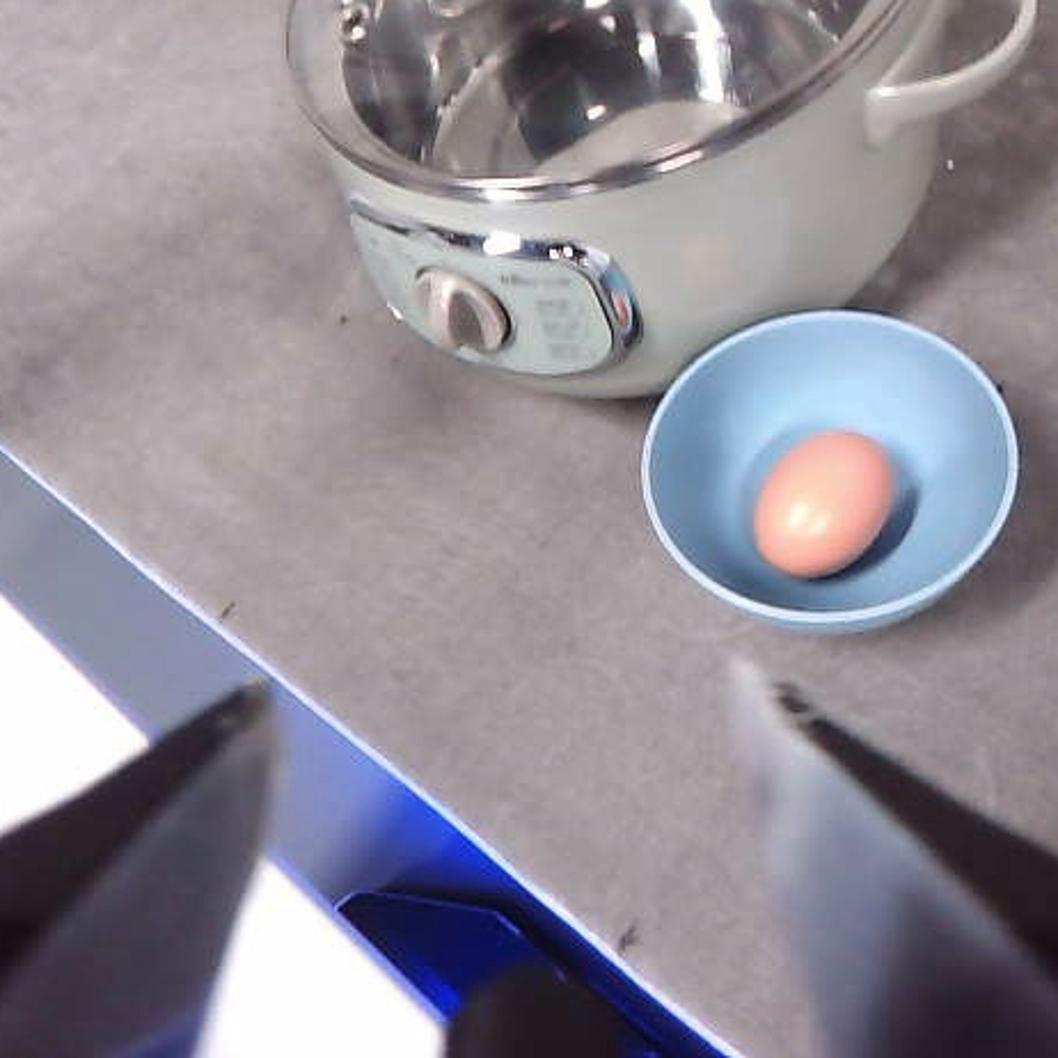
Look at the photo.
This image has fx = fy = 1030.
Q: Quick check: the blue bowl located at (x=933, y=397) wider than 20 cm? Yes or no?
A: no
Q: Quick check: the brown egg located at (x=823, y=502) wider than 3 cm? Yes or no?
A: yes
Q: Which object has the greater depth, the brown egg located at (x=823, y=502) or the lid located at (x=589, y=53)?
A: the lid
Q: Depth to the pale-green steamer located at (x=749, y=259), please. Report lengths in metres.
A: roughly 0.361 m
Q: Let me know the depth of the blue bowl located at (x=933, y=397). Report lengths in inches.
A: roughly 14.4 in
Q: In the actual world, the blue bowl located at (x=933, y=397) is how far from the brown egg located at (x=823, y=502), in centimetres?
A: roughly 5.6 cm
